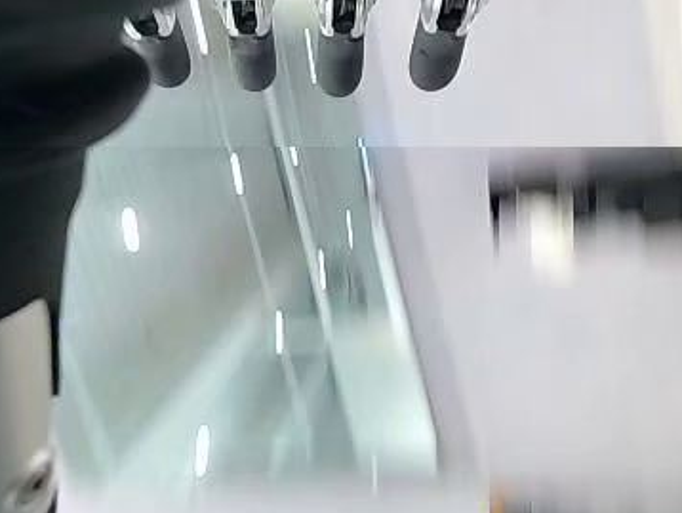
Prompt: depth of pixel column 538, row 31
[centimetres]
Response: 61.3cm

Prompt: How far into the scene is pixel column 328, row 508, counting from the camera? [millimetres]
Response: 887mm

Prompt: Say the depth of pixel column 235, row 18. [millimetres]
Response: 156mm

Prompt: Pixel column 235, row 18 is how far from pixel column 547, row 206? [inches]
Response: 23.0in

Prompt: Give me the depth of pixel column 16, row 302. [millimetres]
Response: 77mm

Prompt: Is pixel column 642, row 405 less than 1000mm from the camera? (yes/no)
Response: yes

